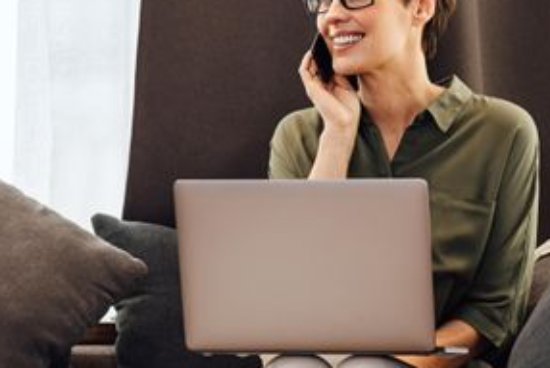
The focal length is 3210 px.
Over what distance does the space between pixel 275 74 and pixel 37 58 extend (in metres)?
0.53

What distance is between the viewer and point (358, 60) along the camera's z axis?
244 inches

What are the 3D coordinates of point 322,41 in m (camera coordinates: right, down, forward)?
(0.09, -0.29, 6.45)

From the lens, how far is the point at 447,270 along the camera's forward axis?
5865 millimetres

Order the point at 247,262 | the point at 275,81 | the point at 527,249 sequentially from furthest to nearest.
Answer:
1. the point at 275,81
2. the point at 527,249
3. the point at 247,262

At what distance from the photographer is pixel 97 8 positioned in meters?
7.05

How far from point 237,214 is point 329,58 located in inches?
56.6

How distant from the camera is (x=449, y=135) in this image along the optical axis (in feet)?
20.1

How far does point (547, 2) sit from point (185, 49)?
88 cm

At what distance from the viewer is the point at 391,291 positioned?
197 inches

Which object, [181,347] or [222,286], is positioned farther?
[181,347]

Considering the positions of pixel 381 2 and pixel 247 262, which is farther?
pixel 381 2

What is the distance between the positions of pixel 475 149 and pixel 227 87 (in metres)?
1.12

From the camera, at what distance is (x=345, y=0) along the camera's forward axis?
6.22 m

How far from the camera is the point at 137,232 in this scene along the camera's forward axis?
6589 millimetres

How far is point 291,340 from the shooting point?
16.5ft

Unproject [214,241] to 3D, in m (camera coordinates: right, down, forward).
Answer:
(-0.10, 0.09, 5.04)

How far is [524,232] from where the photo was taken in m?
5.96

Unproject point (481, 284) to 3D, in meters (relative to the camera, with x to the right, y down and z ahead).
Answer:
(0.38, 0.18, 5.91)

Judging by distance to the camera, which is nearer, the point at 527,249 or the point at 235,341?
the point at 235,341

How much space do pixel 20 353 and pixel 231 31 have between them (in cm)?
131

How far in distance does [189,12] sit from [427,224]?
2.13m

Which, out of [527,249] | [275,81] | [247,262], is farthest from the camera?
[275,81]
